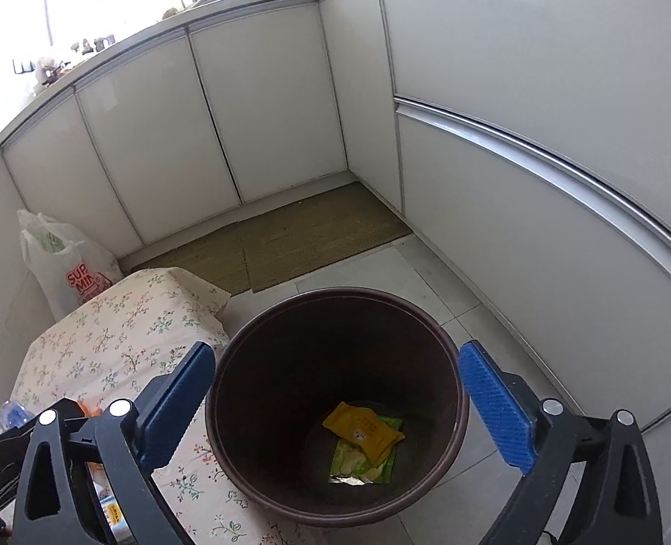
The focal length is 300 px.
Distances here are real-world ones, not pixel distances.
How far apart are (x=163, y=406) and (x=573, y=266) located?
16.98 inches

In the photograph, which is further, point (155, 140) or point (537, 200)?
point (155, 140)

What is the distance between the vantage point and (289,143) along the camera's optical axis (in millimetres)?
933

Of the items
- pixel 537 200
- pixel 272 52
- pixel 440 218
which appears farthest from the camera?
pixel 272 52

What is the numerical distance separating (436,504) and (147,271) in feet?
2.30

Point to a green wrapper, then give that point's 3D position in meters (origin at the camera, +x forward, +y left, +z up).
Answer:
[363, 465], at (0.425, -0.045, -0.321)

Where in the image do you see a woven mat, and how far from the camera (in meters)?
(280, 246), 0.930 meters

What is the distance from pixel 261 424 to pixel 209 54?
93.3 centimetres

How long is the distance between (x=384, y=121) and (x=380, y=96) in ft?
0.21

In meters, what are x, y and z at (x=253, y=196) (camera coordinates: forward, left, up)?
(1.008, 0.289, 0.267)

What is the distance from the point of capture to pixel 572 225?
0.938ft

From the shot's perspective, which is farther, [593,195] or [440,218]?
[440,218]

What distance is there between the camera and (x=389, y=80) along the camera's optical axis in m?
0.55

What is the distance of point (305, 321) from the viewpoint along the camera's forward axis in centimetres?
36.8

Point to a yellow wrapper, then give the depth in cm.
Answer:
[363,431], 44.9 cm

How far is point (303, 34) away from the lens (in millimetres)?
708

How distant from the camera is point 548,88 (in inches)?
9.14

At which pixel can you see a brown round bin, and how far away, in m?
(338,407), 0.489 m

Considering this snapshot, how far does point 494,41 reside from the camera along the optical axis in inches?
10.37

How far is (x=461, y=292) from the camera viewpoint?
26.70 inches

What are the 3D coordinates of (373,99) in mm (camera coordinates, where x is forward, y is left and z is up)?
(659, -95, 431)
